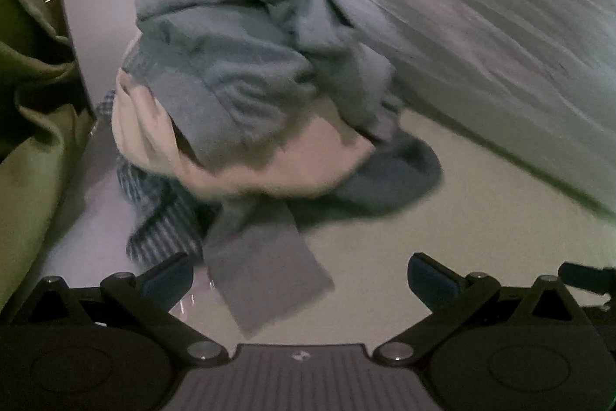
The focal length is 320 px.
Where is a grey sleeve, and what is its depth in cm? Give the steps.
Pixel: (266, 271)
Opposite edges: (226, 202), (290, 312)
Apparent span = sqrt((290 - 226)^2 + (312 - 202)^2) = 127 px
Real span ≈ 11.3 cm
Depth = focal length * real span / apparent span = 320 * 11.3 / 127 = 28.5 cm
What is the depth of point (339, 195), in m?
0.338
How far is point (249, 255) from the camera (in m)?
0.289
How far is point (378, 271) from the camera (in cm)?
30.7
